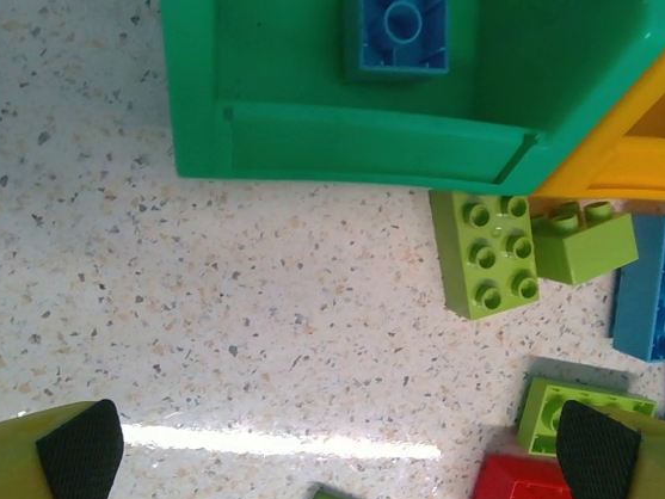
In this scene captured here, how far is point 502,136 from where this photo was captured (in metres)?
0.144

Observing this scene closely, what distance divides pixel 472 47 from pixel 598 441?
0.151 meters

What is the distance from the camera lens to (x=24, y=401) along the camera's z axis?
15.8 centimetres

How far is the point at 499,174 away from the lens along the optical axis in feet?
0.513

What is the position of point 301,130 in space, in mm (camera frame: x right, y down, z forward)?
(-9, -33, 130)

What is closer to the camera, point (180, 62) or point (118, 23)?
point (180, 62)

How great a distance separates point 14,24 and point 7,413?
12.8 centimetres

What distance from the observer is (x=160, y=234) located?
16.4 centimetres

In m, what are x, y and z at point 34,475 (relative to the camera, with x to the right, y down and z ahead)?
(-0.045, 0.034, 0.068)

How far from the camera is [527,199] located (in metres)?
0.173

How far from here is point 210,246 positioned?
0.168m

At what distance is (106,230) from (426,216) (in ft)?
0.392

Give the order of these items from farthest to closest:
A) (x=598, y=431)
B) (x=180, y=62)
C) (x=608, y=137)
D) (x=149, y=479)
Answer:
(x=149, y=479)
(x=608, y=137)
(x=180, y=62)
(x=598, y=431)

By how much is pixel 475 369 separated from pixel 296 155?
0.127 metres

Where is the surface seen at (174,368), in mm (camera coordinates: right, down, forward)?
(-58, 44, 170)

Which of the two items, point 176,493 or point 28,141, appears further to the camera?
point 176,493

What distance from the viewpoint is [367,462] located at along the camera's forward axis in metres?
0.194

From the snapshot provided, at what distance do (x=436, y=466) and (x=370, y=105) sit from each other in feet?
0.510

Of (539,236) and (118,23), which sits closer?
(118,23)

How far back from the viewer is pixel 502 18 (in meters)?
0.167

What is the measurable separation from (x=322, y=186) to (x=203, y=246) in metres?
0.049

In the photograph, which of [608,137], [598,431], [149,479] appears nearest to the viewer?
[598,431]

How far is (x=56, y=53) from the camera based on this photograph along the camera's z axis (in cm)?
15.0
